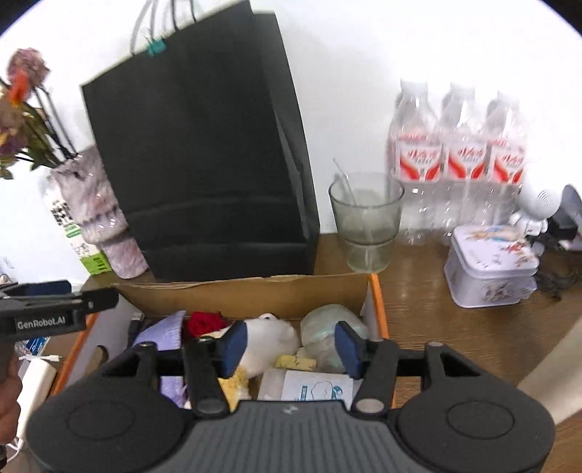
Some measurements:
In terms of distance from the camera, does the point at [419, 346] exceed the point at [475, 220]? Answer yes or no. No.
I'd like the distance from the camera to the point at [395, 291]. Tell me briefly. Estimated at 12.0 inches.
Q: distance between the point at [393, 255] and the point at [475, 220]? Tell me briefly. I'd say 5.2 inches.
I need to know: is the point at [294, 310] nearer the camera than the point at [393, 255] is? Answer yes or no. Yes.
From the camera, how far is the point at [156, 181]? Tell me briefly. I'd say 11.1 inches.
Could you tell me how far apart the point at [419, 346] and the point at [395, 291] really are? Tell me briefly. Around 3.1 inches.
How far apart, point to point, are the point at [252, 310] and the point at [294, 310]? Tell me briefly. Straight line: 1.8 inches.
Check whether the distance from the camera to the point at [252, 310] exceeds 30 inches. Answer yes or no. No.
